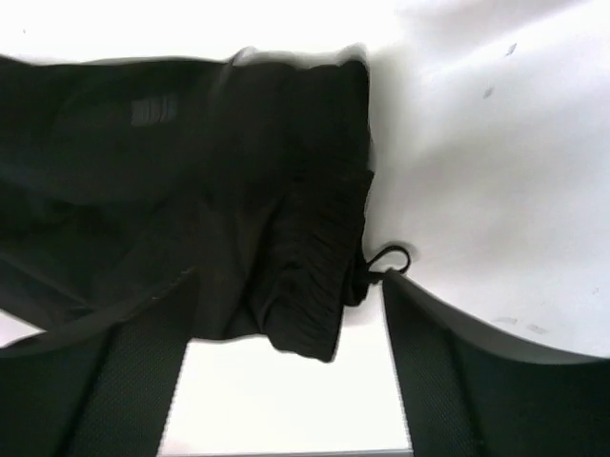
**How far back from the lens is the drawstring at (391, 259)? Roughly is fine.**
27 cm.

**How far back from the lens is the spot at (489, 373)? Roughly is fine.**
7 cm.

**How far back from the lens is the spot at (53, 406)? Roughly is fine.**
6 cm.

**How far back from the lens is the spot at (442, 198)? Roughly is fine.**
24 cm.

**How far back from the lens is the spot at (464, 229)? Roughly is fine.**
24 cm.

**How far back from the lens is the spot at (176, 66)? Roughly is fine.**
24 cm.

